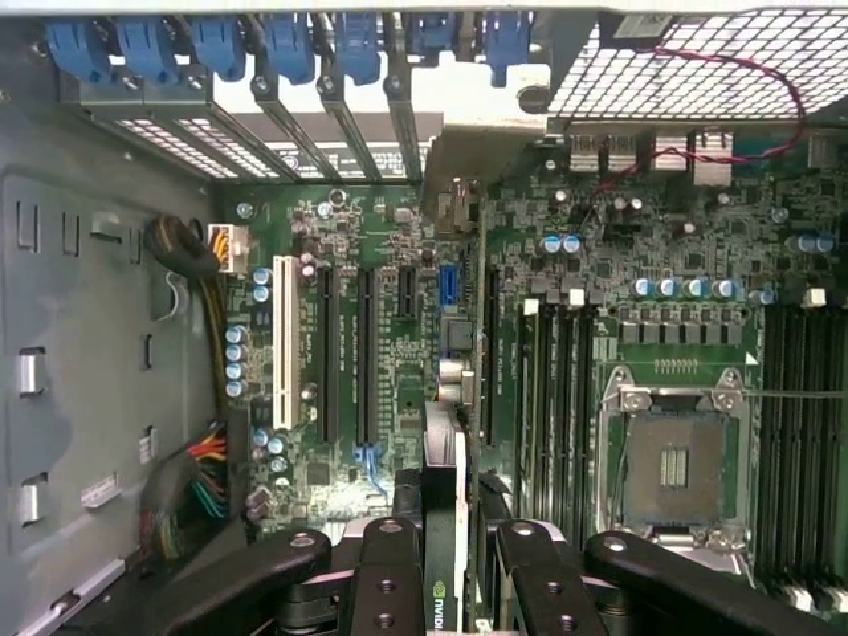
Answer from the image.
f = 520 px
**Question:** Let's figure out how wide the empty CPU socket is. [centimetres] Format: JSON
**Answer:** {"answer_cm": 4.9}

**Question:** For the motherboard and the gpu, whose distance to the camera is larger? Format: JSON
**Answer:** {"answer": "motherboard"}

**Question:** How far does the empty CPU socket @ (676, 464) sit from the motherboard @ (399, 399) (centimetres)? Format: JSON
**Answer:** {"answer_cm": 14.5}

